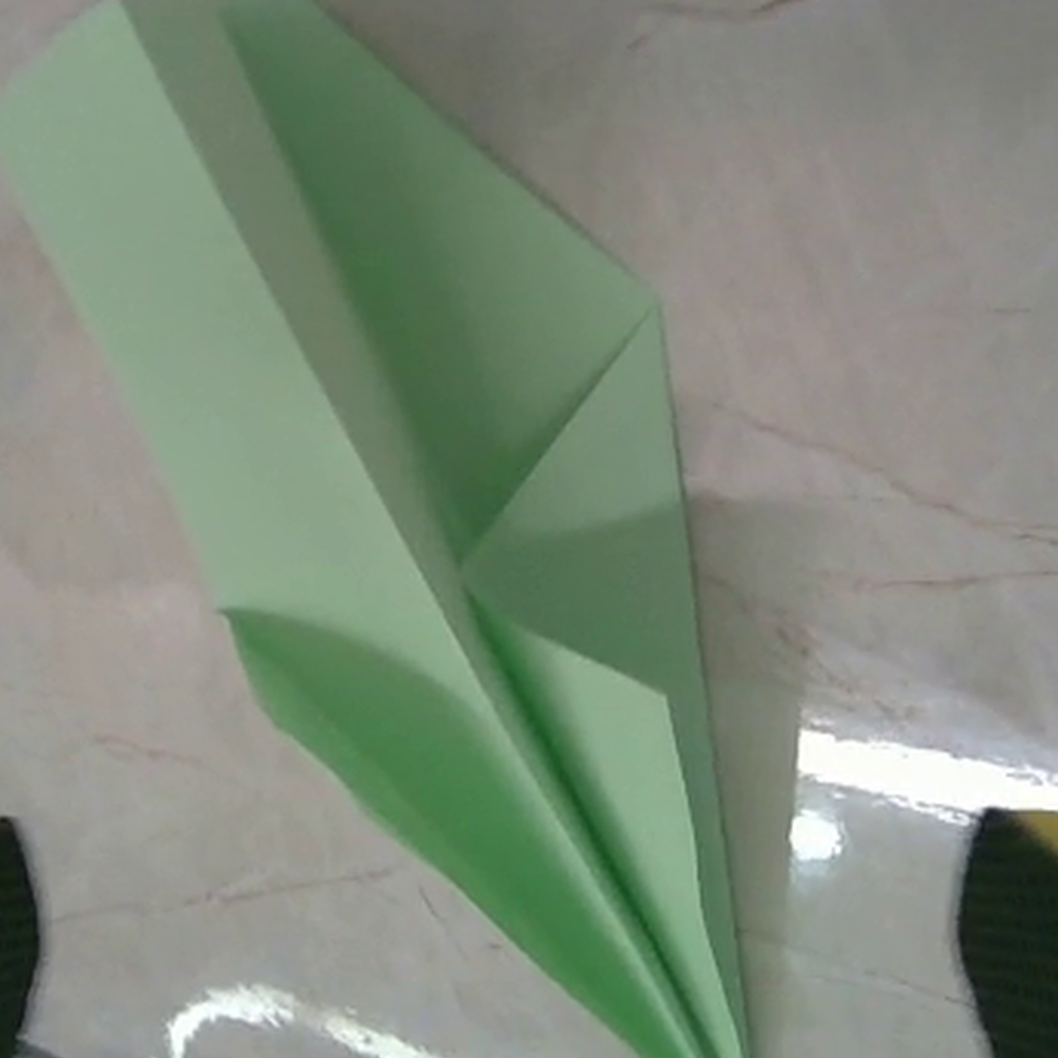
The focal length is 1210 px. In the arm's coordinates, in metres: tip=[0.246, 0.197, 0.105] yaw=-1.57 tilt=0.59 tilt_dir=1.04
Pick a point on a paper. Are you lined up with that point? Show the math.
Paper: at (392, 295)
Going straight down, the gripper lands at: (825, 562)
Offset right in the picture ≈ -0.074 m
Offset up in the picture ≈ 0.037 m
Picture right, in the arm's axes = (cos(yaw), sin(yaw)) = (cos(-1.57), sin(-1.57)) = (0.001, -1.000)
Picture up, in the arm's axes = (-sin(yaw), cos(yaw)) = (1.000, 0.001)
Move = offset right · picture right + offset up · picture up = -0.074 · (0.001, -1.000) + 0.037 · (1.000, 0.001) = (0.037, 0.074) m
Target = tip + move = (0.246, 0.197) + (0.037, 0.074) = (0.283, 0.271) m
Distance to move = √(0.037² + 0.074²) = 0.083 m
Lined up (within 0.02 m)? 0.083 ≥ 0.02, so no
